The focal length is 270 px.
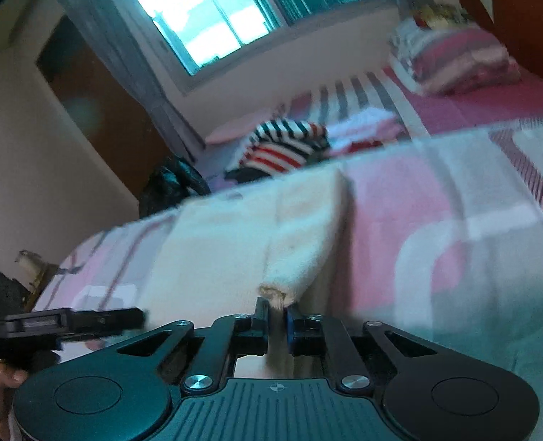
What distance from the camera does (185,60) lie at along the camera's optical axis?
1710 millimetres

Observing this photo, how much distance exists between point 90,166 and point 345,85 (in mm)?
2424

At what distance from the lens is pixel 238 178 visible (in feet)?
2.866

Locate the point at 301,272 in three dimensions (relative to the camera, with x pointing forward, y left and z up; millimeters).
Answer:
(141, -16, -28)

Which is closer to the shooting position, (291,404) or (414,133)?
(291,404)

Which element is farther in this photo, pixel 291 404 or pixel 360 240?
pixel 360 240

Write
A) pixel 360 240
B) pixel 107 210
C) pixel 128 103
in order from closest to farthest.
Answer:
pixel 360 240, pixel 128 103, pixel 107 210

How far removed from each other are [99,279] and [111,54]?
188.9 cm

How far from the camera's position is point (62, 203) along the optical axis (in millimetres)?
1895

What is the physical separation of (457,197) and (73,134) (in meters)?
2.999

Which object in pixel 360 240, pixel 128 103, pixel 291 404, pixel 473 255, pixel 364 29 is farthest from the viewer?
pixel 128 103

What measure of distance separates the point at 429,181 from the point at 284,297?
16.6cm

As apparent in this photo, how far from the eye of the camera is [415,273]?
0.151m

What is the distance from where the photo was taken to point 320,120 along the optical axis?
116.3cm

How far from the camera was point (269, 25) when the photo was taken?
4.801 ft

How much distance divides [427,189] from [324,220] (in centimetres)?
9.8

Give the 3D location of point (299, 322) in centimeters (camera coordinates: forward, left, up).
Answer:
(9.8, -1.1, -4.0)

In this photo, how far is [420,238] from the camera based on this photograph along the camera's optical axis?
167 millimetres

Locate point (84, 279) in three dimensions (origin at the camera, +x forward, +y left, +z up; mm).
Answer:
(447, 392, -115)

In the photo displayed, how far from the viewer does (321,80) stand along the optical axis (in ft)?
5.069

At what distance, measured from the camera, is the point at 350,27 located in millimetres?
1271

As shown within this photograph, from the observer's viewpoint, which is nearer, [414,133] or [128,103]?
[414,133]

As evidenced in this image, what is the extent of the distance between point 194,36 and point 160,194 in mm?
1486
